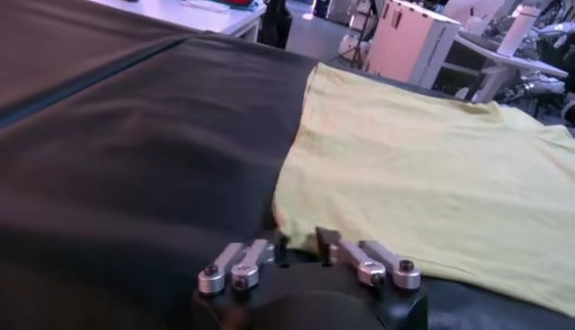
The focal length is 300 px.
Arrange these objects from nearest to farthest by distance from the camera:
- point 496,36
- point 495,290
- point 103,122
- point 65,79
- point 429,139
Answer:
point 495,290 < point 103,122 < point 65,79 < point 429,139 < point 496,36

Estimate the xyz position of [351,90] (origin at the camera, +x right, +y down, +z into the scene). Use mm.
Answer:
(114, -136, 526)

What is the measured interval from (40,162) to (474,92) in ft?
8.57

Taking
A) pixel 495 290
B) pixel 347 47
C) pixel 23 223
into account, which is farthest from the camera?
pixel 347 47

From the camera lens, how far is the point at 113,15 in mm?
592

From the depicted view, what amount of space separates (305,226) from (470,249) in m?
0.15

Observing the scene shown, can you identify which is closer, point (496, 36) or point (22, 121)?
point (22, 121)

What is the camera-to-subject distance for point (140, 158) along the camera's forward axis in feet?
0.88

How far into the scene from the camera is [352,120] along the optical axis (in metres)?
0.41

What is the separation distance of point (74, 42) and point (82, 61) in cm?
8.0

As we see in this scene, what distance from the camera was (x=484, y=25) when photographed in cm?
204.2

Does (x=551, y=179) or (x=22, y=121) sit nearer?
(x=22, y=121)

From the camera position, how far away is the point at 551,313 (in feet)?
0.80

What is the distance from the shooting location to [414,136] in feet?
1.35

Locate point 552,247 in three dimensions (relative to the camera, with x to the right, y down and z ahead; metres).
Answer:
(0.261, 0.080, 0.288)

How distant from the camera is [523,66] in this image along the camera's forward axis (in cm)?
125.1

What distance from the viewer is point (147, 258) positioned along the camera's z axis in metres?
0.19

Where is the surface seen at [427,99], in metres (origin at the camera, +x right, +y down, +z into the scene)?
(0.263, -0.125, 0.556)

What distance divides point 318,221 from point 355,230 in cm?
3.4

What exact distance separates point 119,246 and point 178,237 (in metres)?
0.04

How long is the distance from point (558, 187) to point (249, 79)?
17.84 inches

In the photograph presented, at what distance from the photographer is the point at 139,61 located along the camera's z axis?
1.455 feet

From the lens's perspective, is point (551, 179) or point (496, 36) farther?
point (496, 36)
